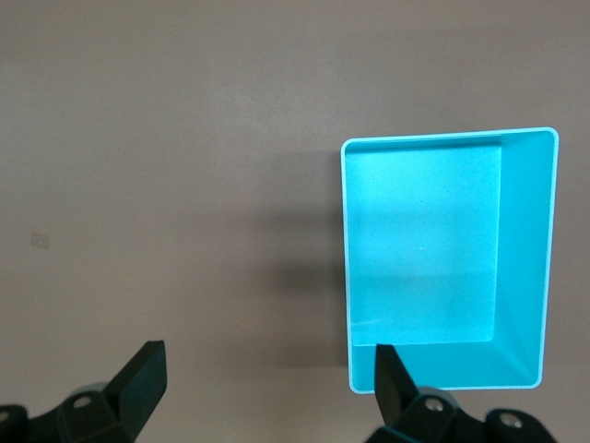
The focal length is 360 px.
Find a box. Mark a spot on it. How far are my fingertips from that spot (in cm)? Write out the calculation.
Where the fingertips would meet: pixel (273, 352), depth ≈ 16.4 cm
Box: pixel (547, 258), depth ≈ 42.0 cm
Ahead = object depth - fingertip depth = 42.0 - 16.4 = 25.6 cm
Right of the fingertips ≈ 30.8 cm
Down from the fingertips ≈ -1.7 cm
Straight-line distance = √(ahead² + right² + down²) = √(25.6² + 30.8² + (-1.7)²) = 40.1 cm
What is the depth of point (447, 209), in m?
0.510
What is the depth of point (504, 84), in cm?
48.1
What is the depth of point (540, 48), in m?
0.472
